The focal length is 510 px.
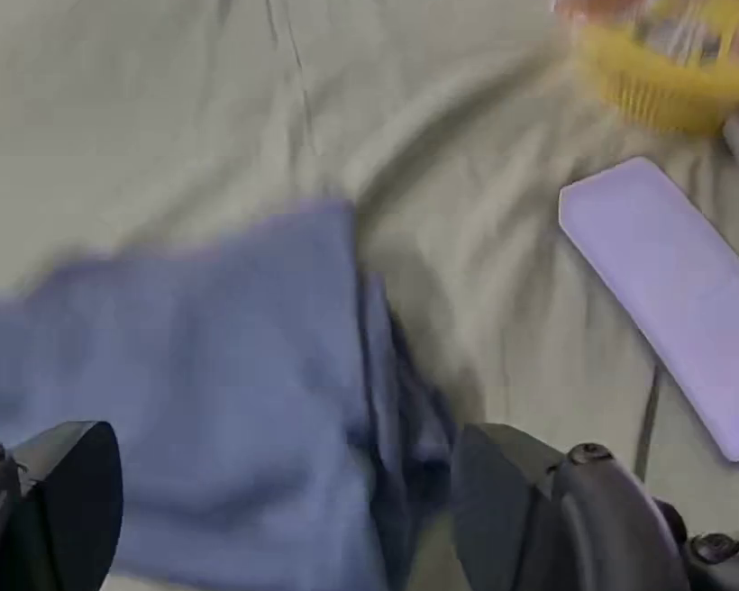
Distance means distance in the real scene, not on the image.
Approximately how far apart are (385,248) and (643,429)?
16.3cm

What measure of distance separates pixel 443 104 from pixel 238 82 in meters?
0.172

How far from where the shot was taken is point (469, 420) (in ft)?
0.739

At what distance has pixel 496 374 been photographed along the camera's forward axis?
23.7cm

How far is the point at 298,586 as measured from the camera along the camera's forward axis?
17.1cm

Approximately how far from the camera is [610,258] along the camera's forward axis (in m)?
0.263

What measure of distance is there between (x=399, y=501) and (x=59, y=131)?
15.89 inches

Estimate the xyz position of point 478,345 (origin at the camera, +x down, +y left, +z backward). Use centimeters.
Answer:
(2.5, -5.3, -24.5)

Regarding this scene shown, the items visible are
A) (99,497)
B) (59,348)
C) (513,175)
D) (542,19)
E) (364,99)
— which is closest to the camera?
(99,497)

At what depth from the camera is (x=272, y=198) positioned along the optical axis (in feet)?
1.014

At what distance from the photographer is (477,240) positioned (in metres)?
0.280

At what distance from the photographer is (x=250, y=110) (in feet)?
1.188

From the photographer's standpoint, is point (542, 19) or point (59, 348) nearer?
point (59, 348)

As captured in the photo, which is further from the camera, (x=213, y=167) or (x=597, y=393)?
(x=213, y=167)

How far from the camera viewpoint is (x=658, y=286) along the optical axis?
249 millimetres

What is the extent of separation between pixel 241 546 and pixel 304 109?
0.965 ft

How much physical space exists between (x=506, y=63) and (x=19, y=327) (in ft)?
1.287

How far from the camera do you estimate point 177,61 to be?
0.419 m

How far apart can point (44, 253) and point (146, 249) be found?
0.080 m

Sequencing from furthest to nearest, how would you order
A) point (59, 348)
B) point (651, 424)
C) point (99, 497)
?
point (59, 348), point (651, 424), point (99, 497)

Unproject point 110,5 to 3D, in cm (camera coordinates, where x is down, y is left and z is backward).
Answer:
(-37.6, 33.3, -53.5)

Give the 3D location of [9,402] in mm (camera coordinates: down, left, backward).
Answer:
(64, 185, -223)

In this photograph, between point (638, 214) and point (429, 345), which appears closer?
point (429, 345)
